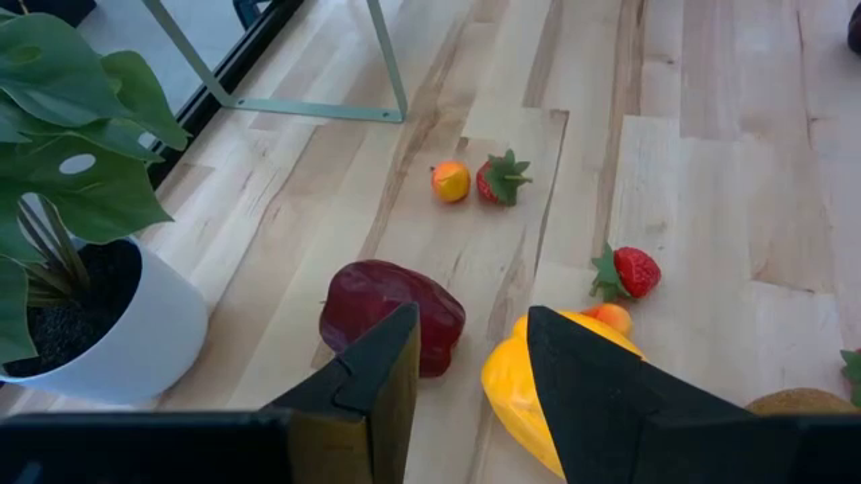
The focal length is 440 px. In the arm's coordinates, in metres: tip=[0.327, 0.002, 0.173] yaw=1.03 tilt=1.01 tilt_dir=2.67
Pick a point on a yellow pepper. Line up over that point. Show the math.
Yellow pepper: at (506, 374)
Where the gripper would land: (488, 461)
Gap right in the picture ≈ 0.012 m
Gap up in the picture ≈ 0.027 m
Picture right, in the arm's axes = (cos(yaw), sin(yaw)) = (cos(1.03), sin(1.03)) = (0.515, 0.857)
Picture up, in the arm's axes = (-sin(yaw), cos(yaw)) = (-0.857, 0.515)
Move = gap right × picture right + gap up × picture up = 0.012 × (0.515, 0.857) + 0.027 × (-0.857, 0.515) = (-0.017, 0.024) m
Goal = tip + move = (0.327, 0.002) + (-0.017, 0.024) = (0.310, 0.026) m
Distance to move = √((-0.017)² + 0.024²) = 0.029 m
Lined up before the move (within 0.02 m)? 0.029 ≥ 0.02, so no
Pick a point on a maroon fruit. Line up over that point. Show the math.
Maroon fruit: at (371, 287)
Where the gripper would land: (488, 461)
Gap right in the picture ≈ -0.057 m
Gap up in the picture ≈ 0.079 m
Picture right, in the arm's axes = (cos(yaw), sin(yaw)) = (cos(1.03), sin(1.03)) = (0.515, 0.857)
Picture up, in the arm's axes = (-sin(yaw), cos(yaw)) = (-0.857, 0.515)
Move = gap right × picture right + gap up × picture up = -0.057 × (0.515, 0.857) + 0.079 × (-0.857, 0.515) = (-0.097, -0.008) m
Goal = tip + move = (0.327, 0.002) + (-0.097, -0.008) = (0.230, -0.006) m
Distance to move = √((-0.097)² + (-0.008)²) = 0.097 m
Lined up before the move (within 0.02 m)? 0.097 ≥ 0.02, so no
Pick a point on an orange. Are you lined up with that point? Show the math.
Orange: at (450, 180)
Where the gripper would land: (488, 461)
Gap right in the picture ≈ -0.013 m
Gap up in the picture ≈ 0.186 m
Picture right, in the arm's axes = (cos(yaw), sin(yaw)) = (cos(1.03), sin(1.03)) = (0.515, 0.857)
Picture up, in the arm's axes = (-sin(yaw), cos(yaw)) = (-0.857, 0.515)
Move = gap right × picture right + gap up × picture up = -0.013 × (0.515, 0.857) + 0.186 × (-0.857, 0.515) = (-0.166, 0.085) m
Goal = tip + move = (0.327, 0.002) + (-0.166, 0.085) = (0.161, 0.087) m
Distance to move = √((-0.166)² + 0.085²) = 0.186 m
Lined up (within 0.02 m)? 0.186 ≥ 0.02, so no
